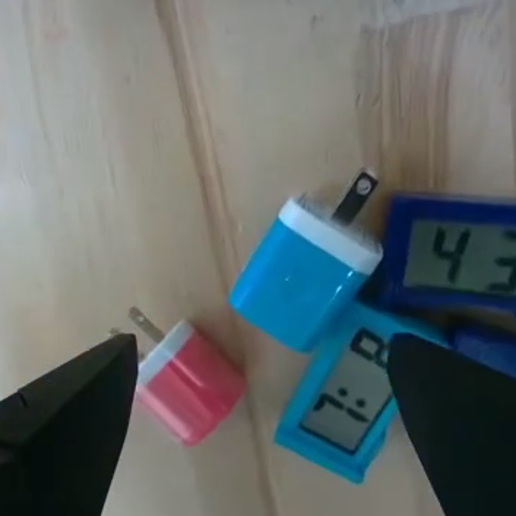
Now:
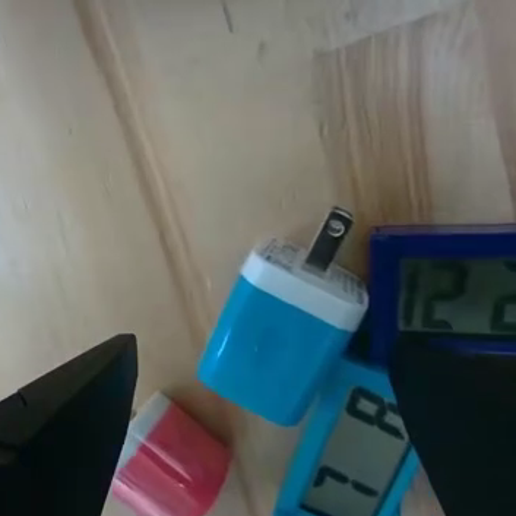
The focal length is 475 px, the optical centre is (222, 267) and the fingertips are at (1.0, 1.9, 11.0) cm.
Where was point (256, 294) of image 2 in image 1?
[289, 235]
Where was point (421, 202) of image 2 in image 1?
[438, 171]
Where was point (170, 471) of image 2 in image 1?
[191, 384]
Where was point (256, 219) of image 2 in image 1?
[292, 174]
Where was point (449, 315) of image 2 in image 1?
[449, 270]
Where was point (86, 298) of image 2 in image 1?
[126, 234]
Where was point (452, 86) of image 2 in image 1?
[478, 72]
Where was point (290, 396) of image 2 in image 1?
[305, 327]
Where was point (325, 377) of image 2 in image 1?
[337, 315]
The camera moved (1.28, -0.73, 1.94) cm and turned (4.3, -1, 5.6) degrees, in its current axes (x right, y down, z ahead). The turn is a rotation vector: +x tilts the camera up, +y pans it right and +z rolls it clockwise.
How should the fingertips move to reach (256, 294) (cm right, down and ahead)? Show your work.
Same point in image 1: (289, 235)
Lens distortion: small
Without the rotation = (289, 235) rotated by (-4.3, 1, -5.6) degrees = (296, 264)
Disparity in x = 296 - 256 = 40 px
Pixels from centre = 296 - 222 = 74 px
Depth = (focal length * move right - pixels from centre * move ahead) / disparity = (475 * 1.28 - 74 * 1.94) / 40 = (608 - 143.56) / 40 = 464.44 / 40 = 11.6 cm
Right of the camera = (x - centre x) * depth / focal length = (256 - 222) * 11.6 / 475 = 0.8 cm
Down from the camera = (y - centre y) * depth / focal length = (294 - 267) * 11.6 / 475 = 0.7 cm
Offset = (right, down, depth) - fingertips = (0.8, 0.7, 11.6) - (1.0, 1.9, 11.0) = (-0.2, -1.2, 0.6) cm
Would closing now pinch that exact spot? maybe
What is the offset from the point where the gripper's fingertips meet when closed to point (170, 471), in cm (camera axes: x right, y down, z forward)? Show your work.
Same point in image 1: (191, 384)
Lens distortion: small
Without the rotation = (191, 384) rotated by (-4.3, 1, -5.6) degrees = (212, 425)
Disparity in y = 425 - 471 = -46 px
Pixels from centre = 425 - 267 = 158 px
Depth = (focal length * move down - pixels from centre * move ahead) / disparity = (475 * (-0.73) - 158 * 1.94) / (-46) = (-346.75 - 306.52) / (-46) = -653.27 / (-46) = 14.2 cm
Right of the camera = (x - centre x) * depth / focal length = (170 - 222) * 14.2 / 475 = -1.6 cm
Down from the camera = (y - centre y) * depth / focal length = (471 - 267) * 14.2 / 475 = 6.1 cm
Offset = (right, down, depth) - fingertips = (-1.6, 6.1, 14.2) - (1.0, 1.9, 11.0) = (-2.6, 4.2, 3.2) cm
Would closing now pinch that exact spot? no
